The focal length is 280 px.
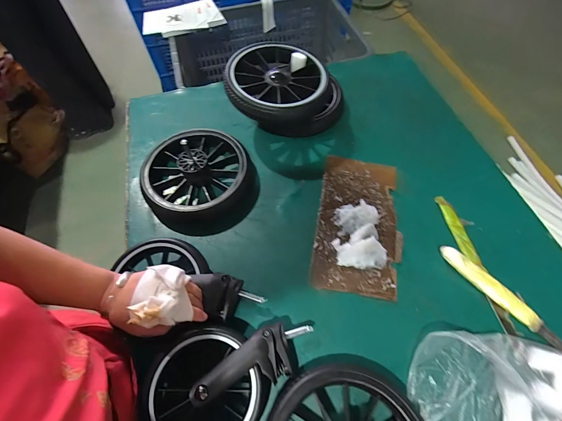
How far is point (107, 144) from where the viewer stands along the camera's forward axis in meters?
1.446

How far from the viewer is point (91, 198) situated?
1455 mm

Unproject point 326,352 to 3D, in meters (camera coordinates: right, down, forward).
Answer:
(0.074, 0.232, 0.458)

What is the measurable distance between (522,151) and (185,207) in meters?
1.686

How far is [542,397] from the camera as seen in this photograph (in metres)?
0.400

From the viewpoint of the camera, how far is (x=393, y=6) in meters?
1.996

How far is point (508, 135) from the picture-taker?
57.90 inches

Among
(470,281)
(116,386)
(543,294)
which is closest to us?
(116,386)

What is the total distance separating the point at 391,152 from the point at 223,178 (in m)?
0.403

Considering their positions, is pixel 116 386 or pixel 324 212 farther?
pixel 324 212

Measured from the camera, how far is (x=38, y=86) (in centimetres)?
136.6

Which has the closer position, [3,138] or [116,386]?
[116,386]

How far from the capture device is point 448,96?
157.2 centimetres

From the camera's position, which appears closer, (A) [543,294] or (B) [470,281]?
(B) [470,281]

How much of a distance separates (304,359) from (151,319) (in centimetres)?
24.4

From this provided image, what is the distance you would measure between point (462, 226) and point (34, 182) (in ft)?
5.926

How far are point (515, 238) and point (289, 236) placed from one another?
0.484m

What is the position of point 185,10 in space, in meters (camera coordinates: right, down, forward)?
(-0.310, -0.655, 0.919)

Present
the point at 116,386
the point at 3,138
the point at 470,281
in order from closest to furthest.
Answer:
the point at 116,386 < the point at 470,281 < the point at 3,138

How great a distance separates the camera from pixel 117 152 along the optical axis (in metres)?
1.440

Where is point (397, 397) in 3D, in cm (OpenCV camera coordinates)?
(16.0, 25.8, 38.8)

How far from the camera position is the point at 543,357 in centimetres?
42.4

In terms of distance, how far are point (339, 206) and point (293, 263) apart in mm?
152
